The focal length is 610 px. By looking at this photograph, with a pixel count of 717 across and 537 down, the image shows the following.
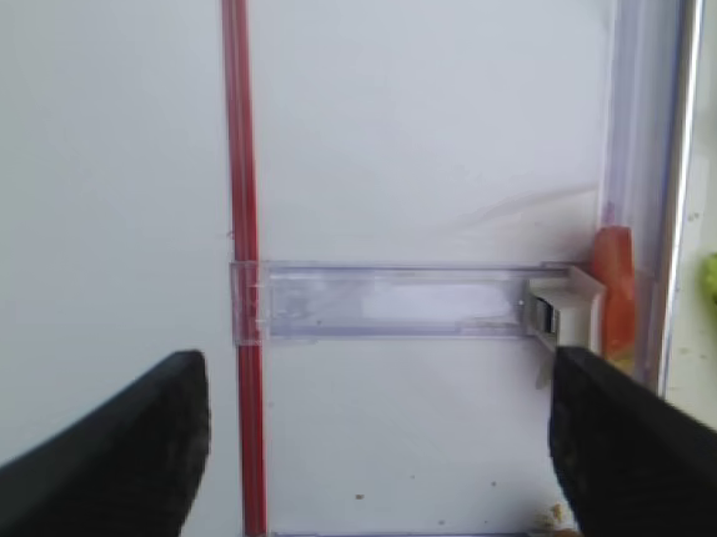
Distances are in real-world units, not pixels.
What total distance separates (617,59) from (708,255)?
0.099 meters

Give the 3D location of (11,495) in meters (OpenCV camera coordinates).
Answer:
(-0.039, 0.025, 0.071)

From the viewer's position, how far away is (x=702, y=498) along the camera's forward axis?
0.226ft

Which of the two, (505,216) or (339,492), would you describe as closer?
(505,216)

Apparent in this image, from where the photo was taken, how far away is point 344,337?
11.31 inches

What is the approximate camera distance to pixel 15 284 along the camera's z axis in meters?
0.280

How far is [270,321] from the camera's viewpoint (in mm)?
285

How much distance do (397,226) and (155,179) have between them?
0.354ft

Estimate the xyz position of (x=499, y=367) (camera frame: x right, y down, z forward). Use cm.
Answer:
(6.7, 4.7, 29.1)

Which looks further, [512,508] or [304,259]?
[512,508]

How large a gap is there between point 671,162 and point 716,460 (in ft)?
0.735

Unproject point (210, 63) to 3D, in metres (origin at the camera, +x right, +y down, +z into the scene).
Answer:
(-0.062, -0.086, 0.257)

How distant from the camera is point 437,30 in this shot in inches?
10.00

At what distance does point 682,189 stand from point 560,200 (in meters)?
0.054

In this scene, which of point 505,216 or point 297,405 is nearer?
point 505,216

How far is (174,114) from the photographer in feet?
0.859

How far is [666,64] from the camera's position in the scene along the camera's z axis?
25.7 centimetres

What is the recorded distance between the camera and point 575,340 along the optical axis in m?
0.239

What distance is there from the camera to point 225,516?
1.015 ft

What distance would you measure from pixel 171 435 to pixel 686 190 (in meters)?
0.251

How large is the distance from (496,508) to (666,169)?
7.17 inches
